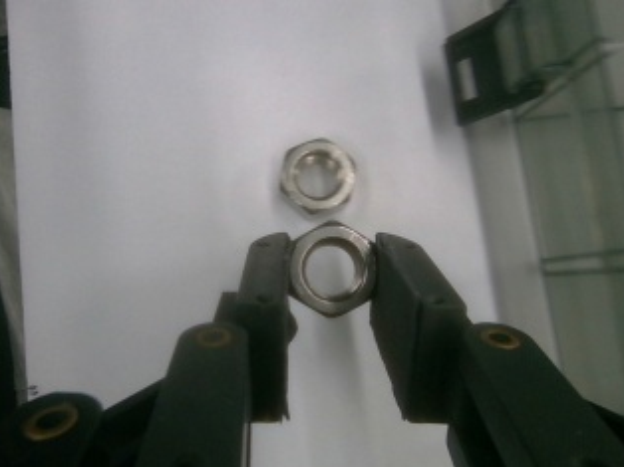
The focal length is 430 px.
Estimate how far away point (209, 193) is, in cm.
13.7
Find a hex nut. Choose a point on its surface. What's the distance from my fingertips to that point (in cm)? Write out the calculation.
Where the fingertips would meet: at (325, 263), depth: about 11.2 cm
Hex nut: at (330, 233), depth: about 8.8 cm
Forward = object depth - fingertip depth = 8.8 - 11.2 = -2.4 cm
Right of the fingertips: about -0.1 cm
Down from the fingertips: about -0.8 cm
Distance = sqrt(forward^2 + right^2 + down^2) = sqrt((-2.4)^2 + (-0.1)^2 + (-0.8)^2) = 2.5 cm
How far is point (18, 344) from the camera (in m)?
0.183
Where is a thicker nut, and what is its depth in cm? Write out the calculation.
Pixel: (316, 152)
Opposite edges: (281, 176), (354, 176)
Apparent size = 354 - 281 = 73 px
Actual size: about 2.1 cm
Depth = focal length * actual size / apparent size = 430 * 2.1 / 73 = 12.4 cm
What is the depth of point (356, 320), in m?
0.132
